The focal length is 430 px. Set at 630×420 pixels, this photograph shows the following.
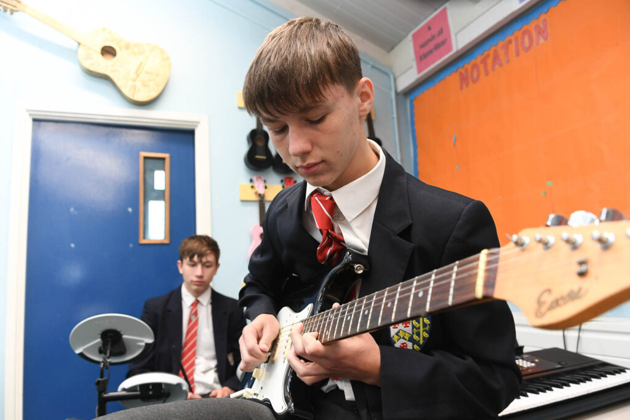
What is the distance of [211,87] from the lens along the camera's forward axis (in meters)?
2.73

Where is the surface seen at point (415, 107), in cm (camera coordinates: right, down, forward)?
(71, -72, 303)

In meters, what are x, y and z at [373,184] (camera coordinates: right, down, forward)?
(0.12, -0.05, 0.90)

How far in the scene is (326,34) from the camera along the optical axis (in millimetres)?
880

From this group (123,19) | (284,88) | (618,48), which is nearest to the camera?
(284,88)

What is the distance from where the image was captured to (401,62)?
3.04 metres

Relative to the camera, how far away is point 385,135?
3084mm

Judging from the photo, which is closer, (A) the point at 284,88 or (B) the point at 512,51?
(A) the point at 284,88

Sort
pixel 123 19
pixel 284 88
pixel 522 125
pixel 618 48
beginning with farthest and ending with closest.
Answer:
1. pixel 123 19
2. pixel 522 125
3. pixel 618 48
4. pixel 284 88

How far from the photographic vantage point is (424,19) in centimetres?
278

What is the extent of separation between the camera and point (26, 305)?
2.25 m

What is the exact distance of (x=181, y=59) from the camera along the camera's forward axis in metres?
2.67

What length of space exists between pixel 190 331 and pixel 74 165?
1.18 meters

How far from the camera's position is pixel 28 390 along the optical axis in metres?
2.19

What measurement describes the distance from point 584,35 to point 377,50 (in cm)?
151

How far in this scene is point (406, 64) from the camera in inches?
118

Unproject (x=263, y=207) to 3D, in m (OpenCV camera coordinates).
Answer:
(-0.32, -0.02, 2.68)

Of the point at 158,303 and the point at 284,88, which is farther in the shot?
the point at 158,303

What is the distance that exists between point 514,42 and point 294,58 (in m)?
1.86

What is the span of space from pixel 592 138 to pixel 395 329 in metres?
1.56

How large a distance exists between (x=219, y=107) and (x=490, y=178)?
168cm

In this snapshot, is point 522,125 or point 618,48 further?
point 522,125

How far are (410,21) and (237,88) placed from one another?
123cm
